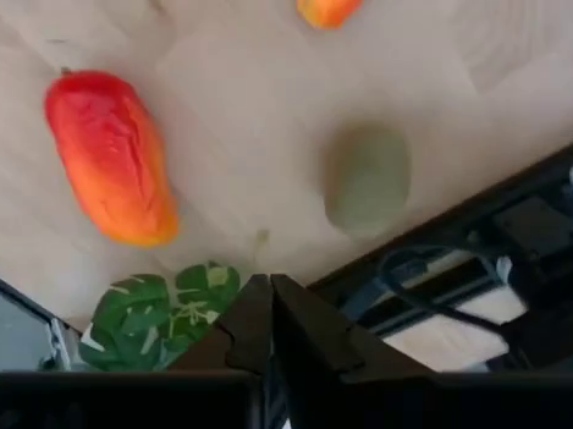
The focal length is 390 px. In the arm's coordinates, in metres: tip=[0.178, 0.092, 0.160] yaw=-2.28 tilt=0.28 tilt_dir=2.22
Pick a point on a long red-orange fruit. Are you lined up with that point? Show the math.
Long red-orange fruit: pixel (109, 141)
Where the gripper would land: (263, 94)
Gap right in the picture ≈ -0.084 m
Gap up in the picture ≈ -0.011 m
Picture right, in the arm's axes = (cos(yaw), sin(yaw)) = (cos(-2.28), sin(-2.28)) = (-0.651, -0.759)
Picture up, in the arm's axes = (-sin(yaw), cos(yaw)) = (0.759, -0.651)
Move = gap right × picture right + gap up × picture up = -0.084 × (-0.651, -0.759) + (-0.011) × (0.759, -0.651) = (0.046, 0.071) m
New position = tip + move = (0.178, 0.092) + (0.046, 0.071) = (0.224, 0.163) m
Length of the move = √(0.046² + 0.071²) = 0.085 m
Lined up (within 0.02 m)? 0.085 ≥ 0.02, so no
